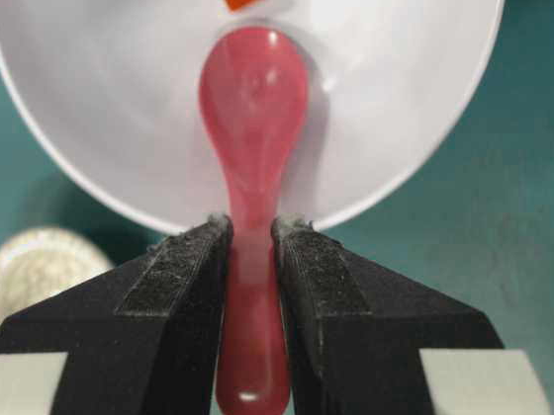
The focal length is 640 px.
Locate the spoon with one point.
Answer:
[250, 109]

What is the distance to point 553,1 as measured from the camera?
0.234 meters

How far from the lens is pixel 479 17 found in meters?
0.181

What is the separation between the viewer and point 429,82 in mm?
199

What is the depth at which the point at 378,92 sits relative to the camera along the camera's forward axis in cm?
22.1

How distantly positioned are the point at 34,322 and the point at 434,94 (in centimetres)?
14.4

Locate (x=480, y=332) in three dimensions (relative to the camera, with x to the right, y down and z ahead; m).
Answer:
(0.026, 0.016, 0.084)

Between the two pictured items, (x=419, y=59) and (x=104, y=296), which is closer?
(x=104, y=296)

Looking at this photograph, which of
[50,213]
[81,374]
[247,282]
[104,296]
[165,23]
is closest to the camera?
[81,374]

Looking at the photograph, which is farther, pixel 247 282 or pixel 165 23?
pixel 165 23

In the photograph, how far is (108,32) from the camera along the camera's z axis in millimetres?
230

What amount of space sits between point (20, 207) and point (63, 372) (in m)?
0.228

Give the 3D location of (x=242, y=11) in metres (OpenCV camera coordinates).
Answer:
(-0.013, -0.075, 0.244)

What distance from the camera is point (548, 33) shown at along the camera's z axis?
0.776ft

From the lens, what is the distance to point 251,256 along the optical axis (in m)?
0.162

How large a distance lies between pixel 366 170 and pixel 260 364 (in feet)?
0.249

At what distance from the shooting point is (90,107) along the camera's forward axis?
0.220 metres
